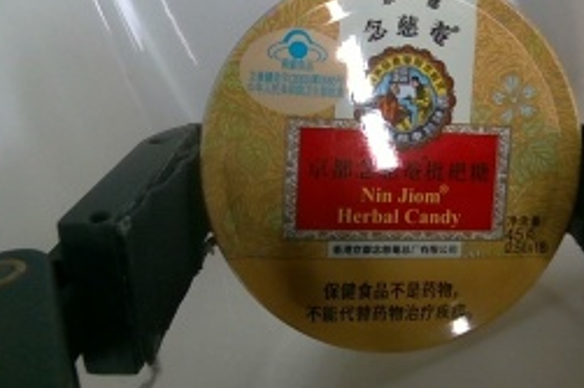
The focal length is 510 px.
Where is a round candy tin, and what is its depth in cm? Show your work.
Pixel: (392, 142)
Edge pixels: (203, 157), (578, 157)
Size in pixels = 578 - 203 = 375 px
True size ≈ 5.6 cm
Depth = focal length · true size / size in pixels = 510 · 5.6 / 375 = 7.6 cm
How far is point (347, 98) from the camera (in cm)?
7.2
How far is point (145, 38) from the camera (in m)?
0.163
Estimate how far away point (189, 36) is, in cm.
16.4
